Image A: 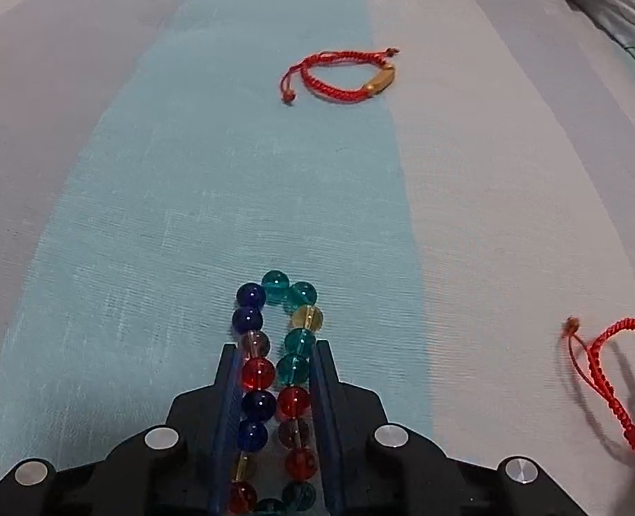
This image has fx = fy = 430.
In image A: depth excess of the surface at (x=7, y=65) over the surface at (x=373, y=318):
43mm
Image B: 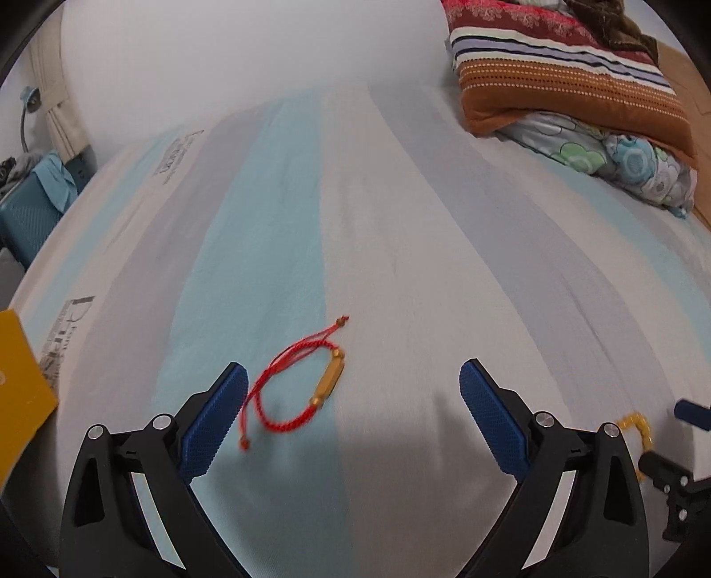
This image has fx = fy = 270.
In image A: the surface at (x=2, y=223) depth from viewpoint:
141mm
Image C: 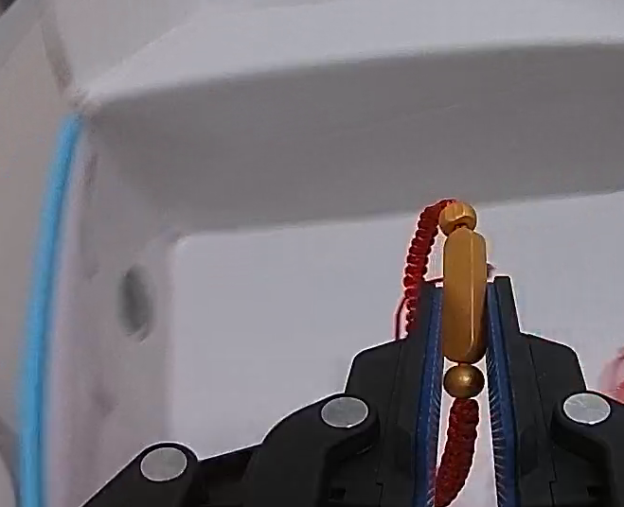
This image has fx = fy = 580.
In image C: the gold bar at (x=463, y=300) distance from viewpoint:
115mm
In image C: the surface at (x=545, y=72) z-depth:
220mm
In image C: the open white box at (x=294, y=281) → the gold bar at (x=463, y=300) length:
201mm
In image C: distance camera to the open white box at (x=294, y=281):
312mm
